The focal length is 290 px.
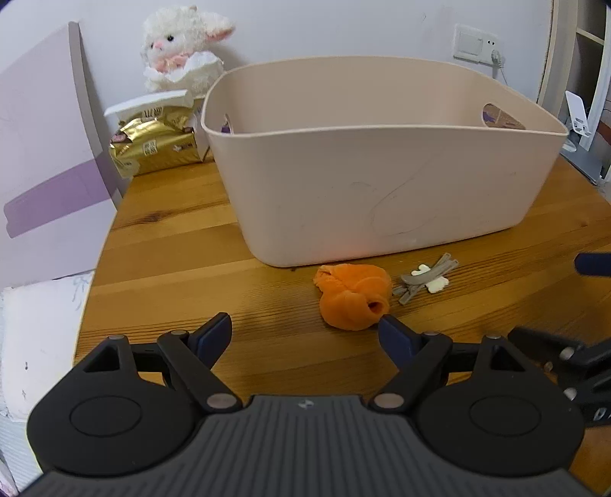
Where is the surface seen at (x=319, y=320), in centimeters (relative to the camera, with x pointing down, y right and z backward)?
(4.8, 0.8, -19.1)

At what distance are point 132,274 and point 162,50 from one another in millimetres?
337

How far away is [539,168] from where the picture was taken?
161 mm

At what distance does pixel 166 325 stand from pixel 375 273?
0.519 feet

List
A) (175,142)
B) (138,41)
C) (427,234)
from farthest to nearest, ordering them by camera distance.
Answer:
(138,41) → (175,142) → (427,234)

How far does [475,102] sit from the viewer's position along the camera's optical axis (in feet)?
0.886

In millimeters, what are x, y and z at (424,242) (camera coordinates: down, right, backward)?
(-5, 88, -203)

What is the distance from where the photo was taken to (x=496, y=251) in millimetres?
220

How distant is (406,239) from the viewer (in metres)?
0.195

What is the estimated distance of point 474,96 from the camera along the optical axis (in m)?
0.268

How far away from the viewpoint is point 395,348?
11.8cm

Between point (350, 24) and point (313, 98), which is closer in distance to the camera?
point (313, 98)

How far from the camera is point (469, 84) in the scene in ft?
0.871

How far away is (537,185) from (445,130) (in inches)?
5.43

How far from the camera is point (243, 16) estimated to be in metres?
0.381

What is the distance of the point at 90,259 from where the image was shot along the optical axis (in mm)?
537

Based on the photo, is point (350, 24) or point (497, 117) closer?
point (497, 117)

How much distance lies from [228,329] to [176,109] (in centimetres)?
31.4

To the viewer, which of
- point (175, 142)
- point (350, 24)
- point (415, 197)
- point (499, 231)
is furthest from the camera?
point (350, 24)

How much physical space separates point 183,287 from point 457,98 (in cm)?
37.4

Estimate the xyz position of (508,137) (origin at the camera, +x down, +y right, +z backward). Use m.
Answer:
(-0.068, 0.122, -0.131)

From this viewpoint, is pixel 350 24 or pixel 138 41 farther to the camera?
pixel 350 24

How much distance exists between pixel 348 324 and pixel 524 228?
223 mm
